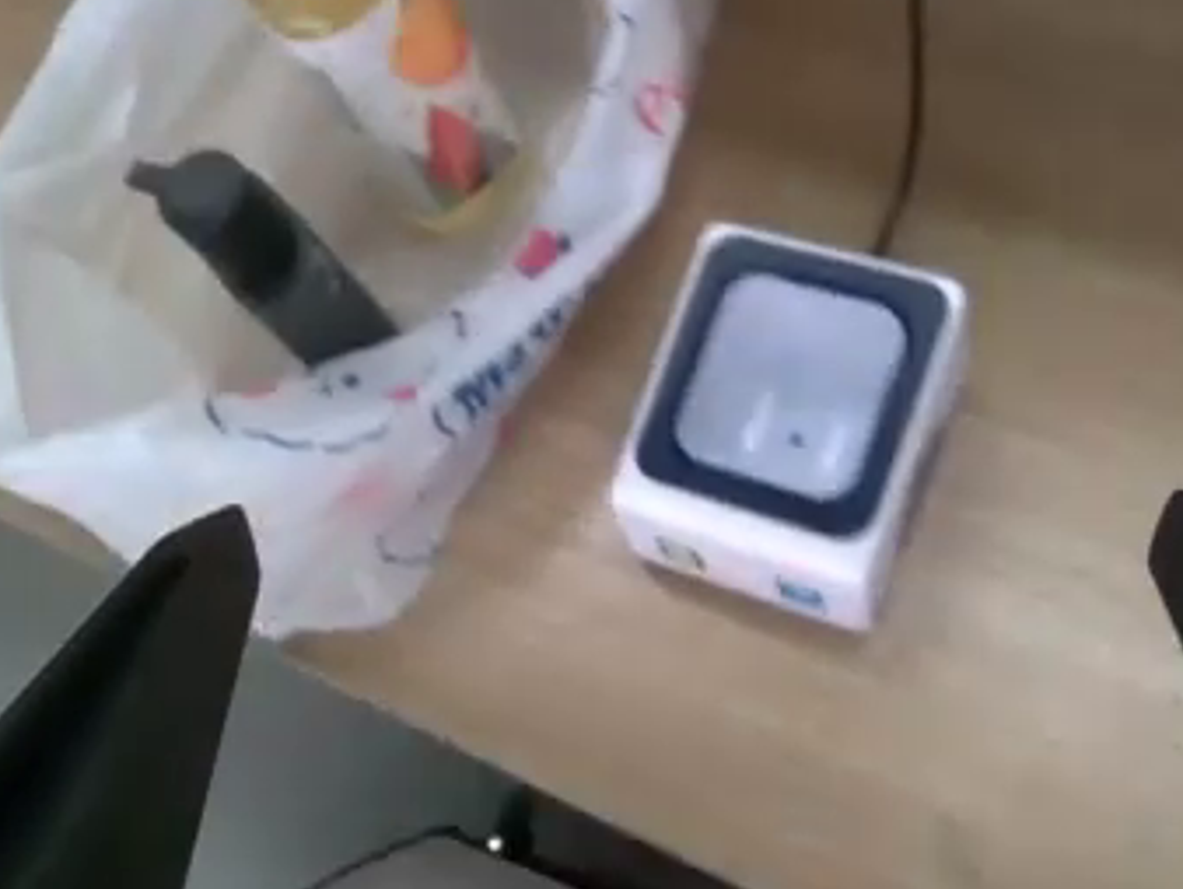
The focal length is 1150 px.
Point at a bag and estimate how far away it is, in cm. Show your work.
Position in the image: (89, 362)
Opposite edges: (36, 75), (559, 336)
Size in pixels = sqrt((559 - 36)^2 + (336 - 75)^2) = 585 px
Physical size: about 20.7 cm
Depth = focal length * physical size / size in pixels = 1150 * 20.7 / 585 = 40.7 cm
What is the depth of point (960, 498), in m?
0.41
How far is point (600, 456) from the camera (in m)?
0.45
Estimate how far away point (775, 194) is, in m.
0.46
